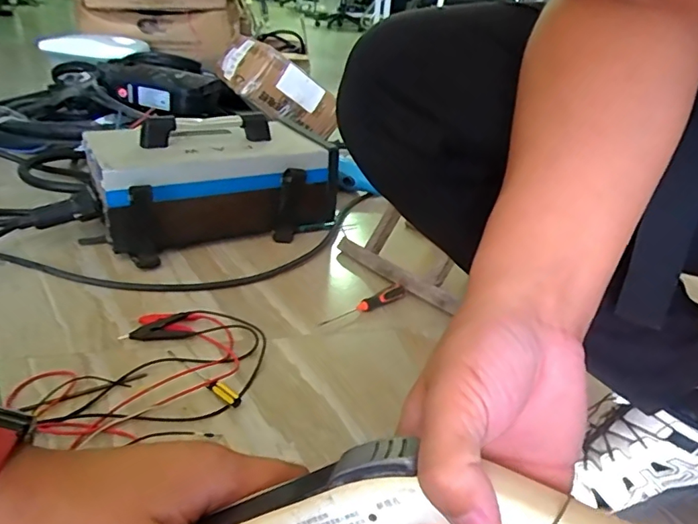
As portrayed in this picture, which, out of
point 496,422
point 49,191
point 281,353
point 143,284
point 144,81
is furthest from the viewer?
point 144,81

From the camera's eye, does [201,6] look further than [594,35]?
Yes

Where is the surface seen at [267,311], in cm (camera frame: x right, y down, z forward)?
(-12.1, 7.3, 75.9)

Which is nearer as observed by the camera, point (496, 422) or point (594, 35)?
point (496, 422)

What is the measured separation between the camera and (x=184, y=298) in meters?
0.795

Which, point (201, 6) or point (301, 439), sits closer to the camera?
point (301, 439)

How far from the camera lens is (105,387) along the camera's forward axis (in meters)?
0.600

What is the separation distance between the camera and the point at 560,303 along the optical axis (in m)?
0.242

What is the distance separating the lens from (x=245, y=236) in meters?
0.979

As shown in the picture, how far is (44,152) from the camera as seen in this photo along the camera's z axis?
1.306 meters

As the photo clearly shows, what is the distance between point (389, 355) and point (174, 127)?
0.588 meters

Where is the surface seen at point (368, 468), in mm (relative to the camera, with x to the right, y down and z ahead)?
(8, 84, 210)

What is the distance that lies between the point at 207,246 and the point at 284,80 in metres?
0.736

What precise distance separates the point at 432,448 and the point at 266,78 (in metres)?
1.448

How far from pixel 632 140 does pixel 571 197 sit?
51 millimetres

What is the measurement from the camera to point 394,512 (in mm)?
204

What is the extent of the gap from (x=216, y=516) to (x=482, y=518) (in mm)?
136

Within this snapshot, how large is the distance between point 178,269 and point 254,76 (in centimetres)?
81.5

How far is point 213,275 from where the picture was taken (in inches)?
34.03

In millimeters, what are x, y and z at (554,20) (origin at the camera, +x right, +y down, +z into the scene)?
(124, -146, 310)

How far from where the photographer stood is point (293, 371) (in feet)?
2.140

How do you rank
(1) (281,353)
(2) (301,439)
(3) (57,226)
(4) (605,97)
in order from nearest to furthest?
1. (4) (605,97)
2. (2) (301,439)
3. (1) (281,353)
4. (3) (57,226)

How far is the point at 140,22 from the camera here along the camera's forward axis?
7.358 ft
